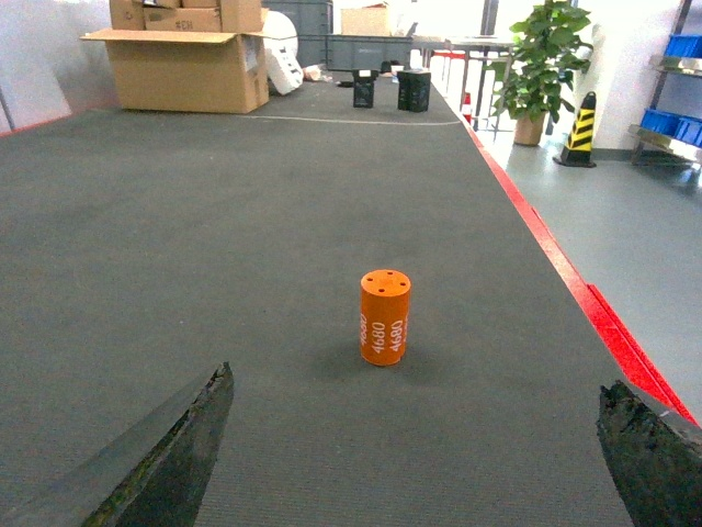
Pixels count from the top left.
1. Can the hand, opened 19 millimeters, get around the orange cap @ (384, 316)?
no
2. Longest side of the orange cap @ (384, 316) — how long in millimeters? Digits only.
89
